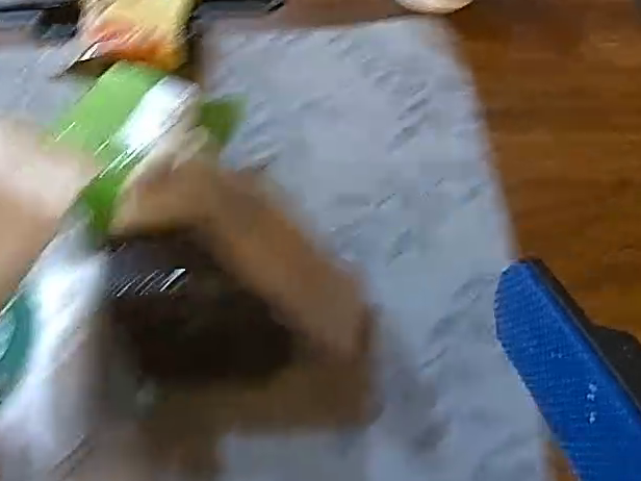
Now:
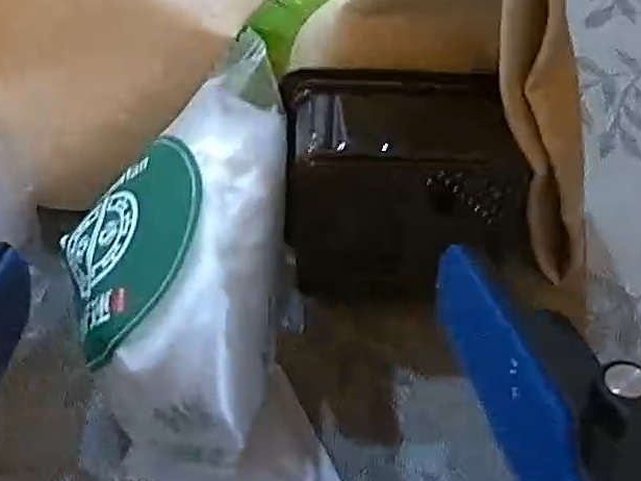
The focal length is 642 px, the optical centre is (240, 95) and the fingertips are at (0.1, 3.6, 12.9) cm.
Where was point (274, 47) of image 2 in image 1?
[100, 212]
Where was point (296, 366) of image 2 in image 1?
[148, 432]
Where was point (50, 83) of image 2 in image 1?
out of view
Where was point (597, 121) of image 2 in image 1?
[393, 227]
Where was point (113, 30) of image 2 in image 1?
out of view
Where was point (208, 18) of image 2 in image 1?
[43, 205]
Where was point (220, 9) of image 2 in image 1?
[51, 198]
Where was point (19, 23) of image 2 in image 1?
out of view
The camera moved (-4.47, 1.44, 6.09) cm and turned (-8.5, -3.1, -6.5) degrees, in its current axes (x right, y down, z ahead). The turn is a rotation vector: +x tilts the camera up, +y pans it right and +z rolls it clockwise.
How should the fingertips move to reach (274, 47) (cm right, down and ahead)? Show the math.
In image 1: (100, 212)
Lens distortion: small
With the camera's turn undone = (100, 212) rotated by (8.5, 3.1, 6.5) degrees = (131, 101)
Shift in x = 131 - 274 = -143 px
Pixels from centre = 131 - 240 = -109 px
Depth = (focal length * move right - pixels from centre * move ahead) / shift = (642 * (-4.47) - (-109) * 6.09) / (-143) = (-2869.74 - (-663.81)) / (-143) = -2205.93 / (-143) = 15.4 cm
Right of the camera = (x - centre x) * depth / focal length = (274 - 240) * 15.4 / 642 = 0.8 cm
Down from the camera = (y - centre y) * depth / focal length = (47 - 95) * 15.4 / 642 = -1.2 cm
From the fingertips = (right, down, depth) - fingertips = (0.8, -1.2, 15.4) - (0.1, 3.6, 12.9) = (0.7, -4.8, 2.5) cm
Between the fingers? no
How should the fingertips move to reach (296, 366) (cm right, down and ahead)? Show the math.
In image 1: (148, 432)
Lens distortion: too large to triangulate
Depth: about 14.1 cm
Right of the camera: about 1.3 cm
Down from the camera: about 6.4 cm
From the fingertips = (right, down, depth) - fingertips = (1.3, 6.4, 14.1) - (0.1, 3.6, 12.9) = (1.2, 2.8, 1.2) cm
Between the fingers? no
